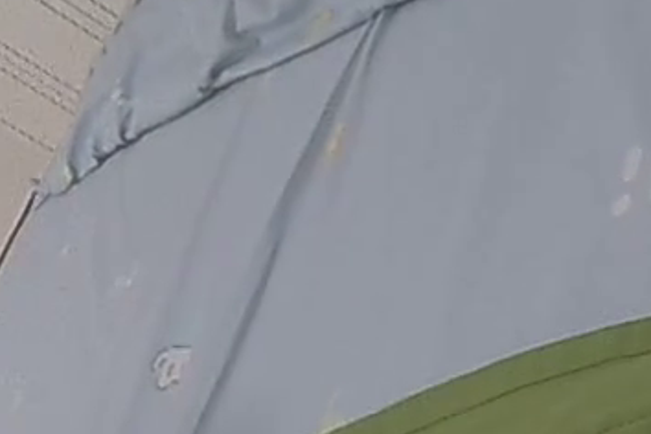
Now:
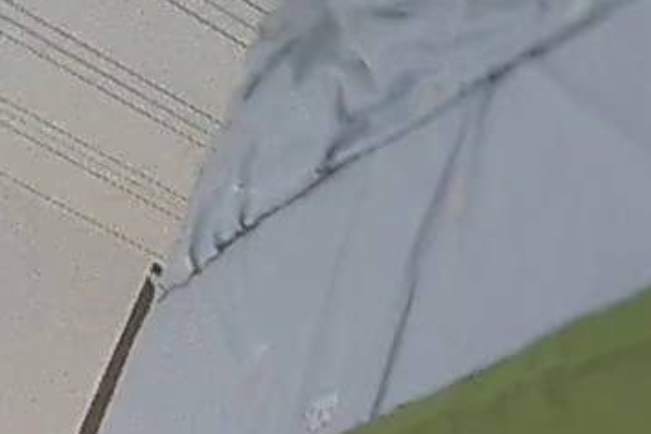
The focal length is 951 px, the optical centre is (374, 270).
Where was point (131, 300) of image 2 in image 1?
[19, 199]
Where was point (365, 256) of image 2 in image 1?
[233, 196]
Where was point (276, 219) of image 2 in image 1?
[156, 136]
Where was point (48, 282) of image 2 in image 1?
out of view
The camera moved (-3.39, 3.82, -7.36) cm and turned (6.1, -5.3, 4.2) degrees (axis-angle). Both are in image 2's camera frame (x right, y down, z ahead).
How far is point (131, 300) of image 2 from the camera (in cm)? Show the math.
In image 1: (19, 199)
Lens distortion: too large to triangulate
Depth: about 382.5 cm
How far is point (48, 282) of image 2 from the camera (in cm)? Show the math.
In image 1: out of view, so can't triangulate
Depth: about 373.6 cm
